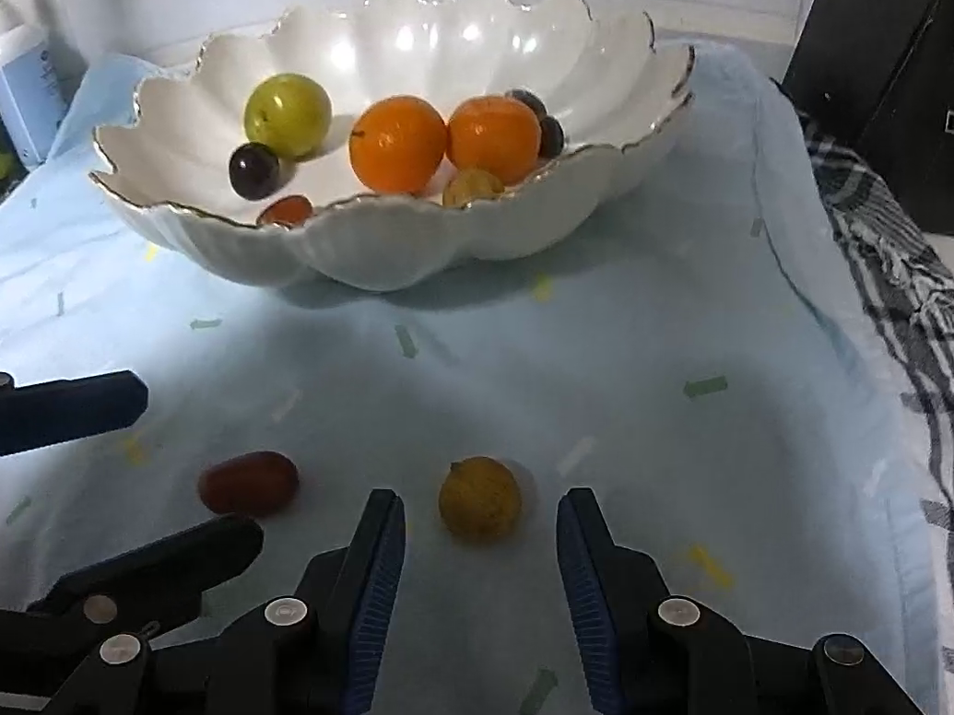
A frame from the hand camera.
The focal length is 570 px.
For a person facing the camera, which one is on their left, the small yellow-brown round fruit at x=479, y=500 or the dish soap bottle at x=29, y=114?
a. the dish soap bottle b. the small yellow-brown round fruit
b
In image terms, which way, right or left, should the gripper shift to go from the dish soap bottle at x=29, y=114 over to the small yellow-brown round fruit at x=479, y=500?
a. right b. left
a
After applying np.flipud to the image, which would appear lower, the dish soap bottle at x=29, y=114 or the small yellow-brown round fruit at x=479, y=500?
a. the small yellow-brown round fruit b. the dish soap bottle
b
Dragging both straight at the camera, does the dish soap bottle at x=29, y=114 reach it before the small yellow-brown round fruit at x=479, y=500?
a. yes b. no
b
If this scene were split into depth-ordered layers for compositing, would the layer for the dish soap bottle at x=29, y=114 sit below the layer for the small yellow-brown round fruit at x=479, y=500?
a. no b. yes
b
